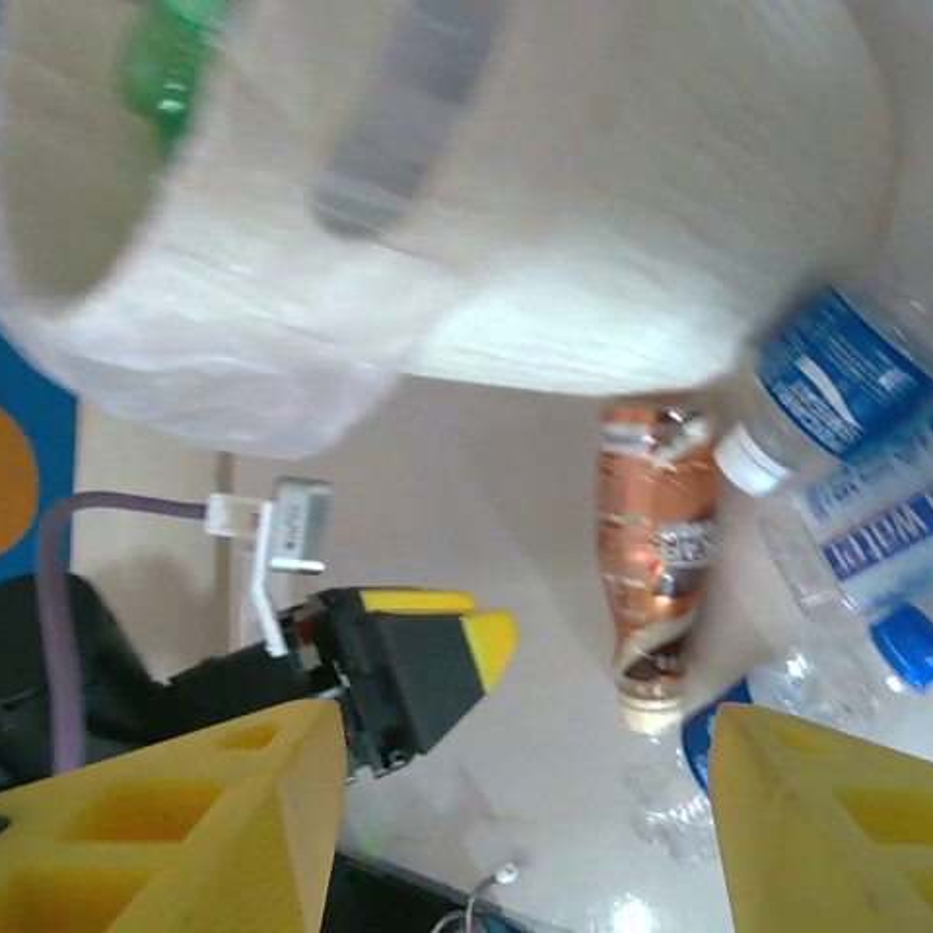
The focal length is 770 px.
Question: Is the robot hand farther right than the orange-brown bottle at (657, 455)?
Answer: No.

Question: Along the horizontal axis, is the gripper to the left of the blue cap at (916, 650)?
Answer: Yes.

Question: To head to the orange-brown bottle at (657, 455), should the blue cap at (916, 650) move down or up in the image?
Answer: Up.

